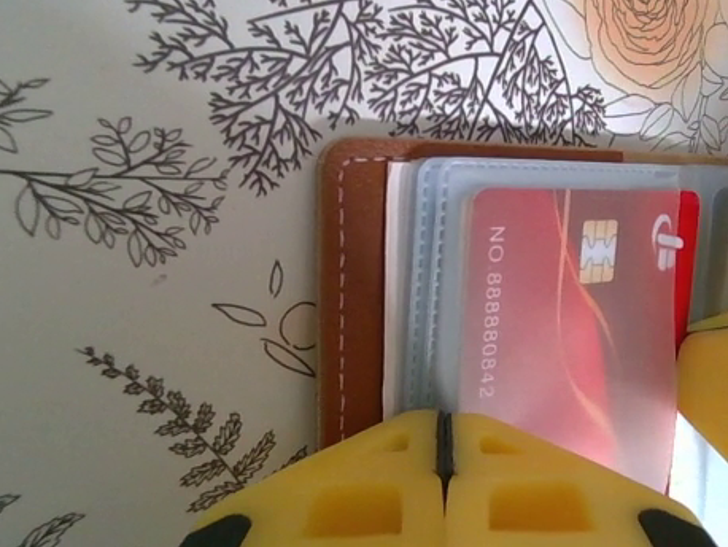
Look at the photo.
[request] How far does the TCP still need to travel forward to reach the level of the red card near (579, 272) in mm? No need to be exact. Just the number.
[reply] 17
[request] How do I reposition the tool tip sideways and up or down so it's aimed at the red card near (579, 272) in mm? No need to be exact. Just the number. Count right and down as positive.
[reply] 22, -20
